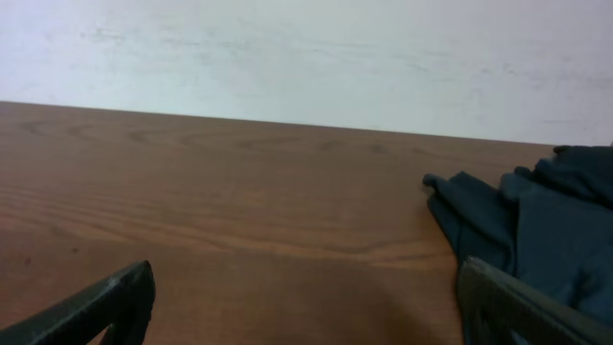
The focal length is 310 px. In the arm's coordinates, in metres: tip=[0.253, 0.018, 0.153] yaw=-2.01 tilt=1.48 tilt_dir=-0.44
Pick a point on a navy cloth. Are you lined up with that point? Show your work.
Navy cloth: pixel (533, 225)
Spot straight below the gripper: below the picture
Gap right in the picture: about 0.235 m
Gap up in the picture: about 0.181 m
Picture right, in the arm's axes = (cos(yaw), sin(yaw)) = (cos(-2.01), sin(-2.01)) = (-0.425, -0.905)
Picture up, in the arm's axes = (-sin(yaw), cos(yaw)) = (0.905, -0.425)
Move = gap right * picture right + gap up * picture up = 0.235 * (-0.425, -0.905) + 0.181 * (0.905, -0.425) = (0.064, -0.290) m
Target = tip + move = (0.253, 0.018) + (0.064, -0.290) = (0.317, -0.272) m
Distance to move = sqrt(0.064^2 + (-0.290)^2) = 0.297 m
Lined up (within 0.02 m)? 0.297 >= 0.02, so no
